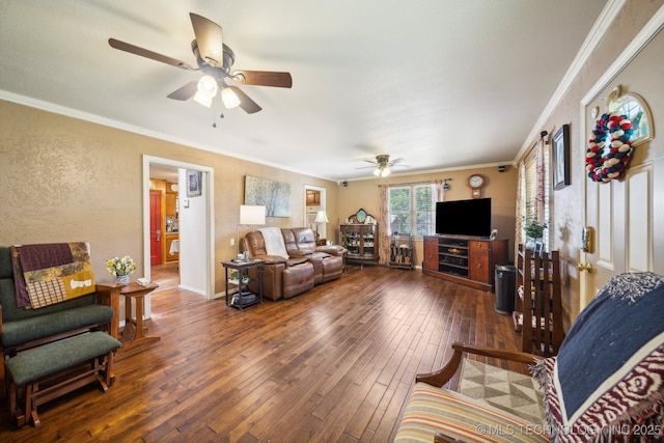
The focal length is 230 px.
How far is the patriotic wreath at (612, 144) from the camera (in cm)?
131.7
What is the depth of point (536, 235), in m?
2.724
